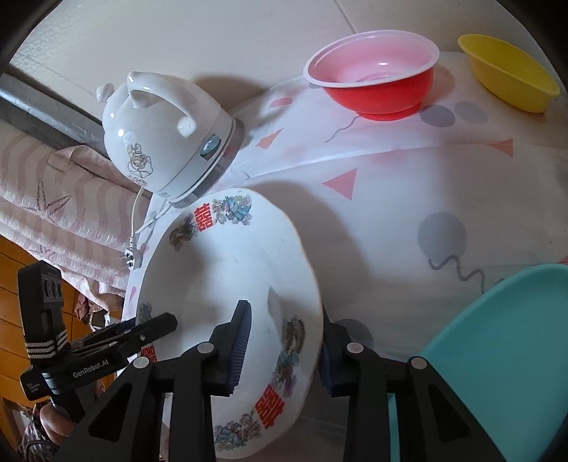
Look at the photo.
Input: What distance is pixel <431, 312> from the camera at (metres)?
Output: around 0.090 m
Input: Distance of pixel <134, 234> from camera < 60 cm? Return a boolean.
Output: true
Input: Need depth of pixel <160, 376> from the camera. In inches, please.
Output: around 2.4 in
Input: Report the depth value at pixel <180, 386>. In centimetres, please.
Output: around 5.4 cm
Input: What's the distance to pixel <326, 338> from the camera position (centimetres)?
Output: around 8.4 cm
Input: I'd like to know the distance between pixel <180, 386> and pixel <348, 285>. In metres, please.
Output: around 0.101 m
